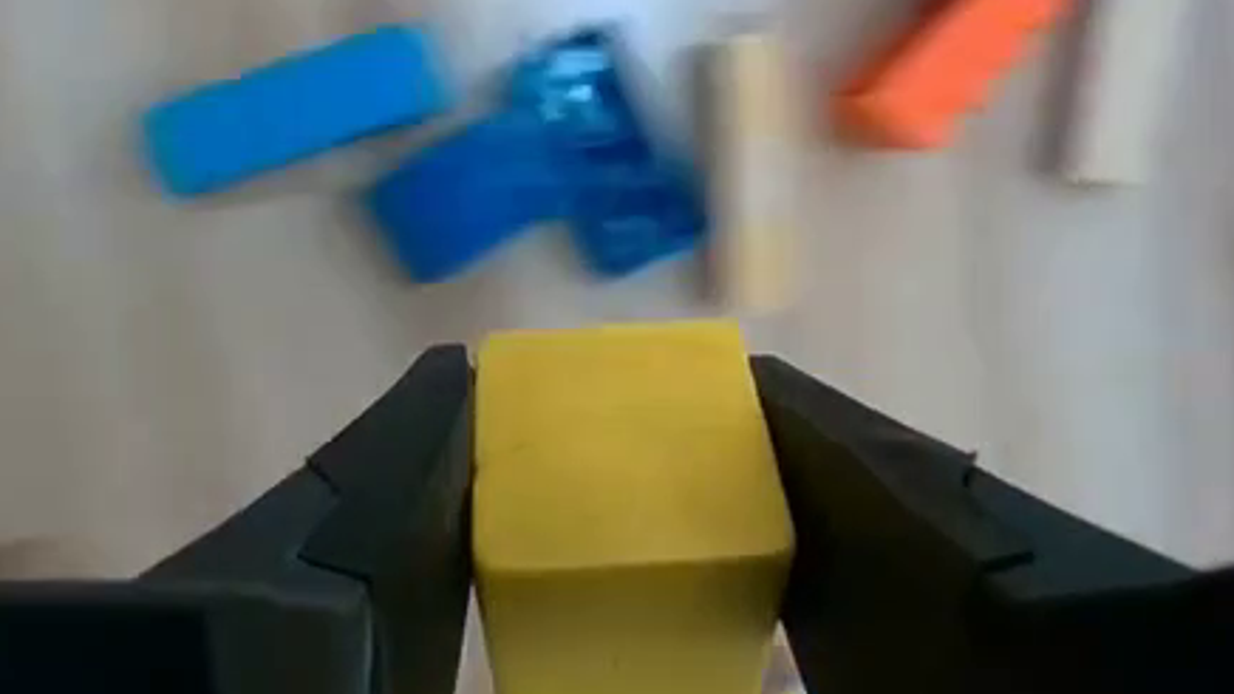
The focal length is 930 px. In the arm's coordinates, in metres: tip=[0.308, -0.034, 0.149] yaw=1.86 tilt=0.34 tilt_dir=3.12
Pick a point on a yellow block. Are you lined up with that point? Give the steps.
Yellow block: pixel (629, 480)
Spot straight below the gripper: (615, 386)
Offset right in the image: about -0.003 m
Offset up in the image: about -0.004 m
Image right, in the arm's axes = (cos(yaw), sin(yaw)) = (cos(1.86), sin(1.86)) = (-0.285, 0.958)
Image up, in the arm's axes = (-sin(yaw), cos(yaw)) = (-0.958, -0.285)
Move = offset right * image right + offset up * image up = -0.003 * (-0.285, 0.958) + (-0.004) * (-0.958, -0.285) = (0.005, -0.002) m
New position = tip + move = (0.308, -0.034) + (0.005, -0.002) = (0.313, -0.036) m
Distance to move = sqrt(0.005^2 + (-0.002)^2) = 0.005 m
Lined up (within 0.02 m)? 0.005 < 0.02, so yes
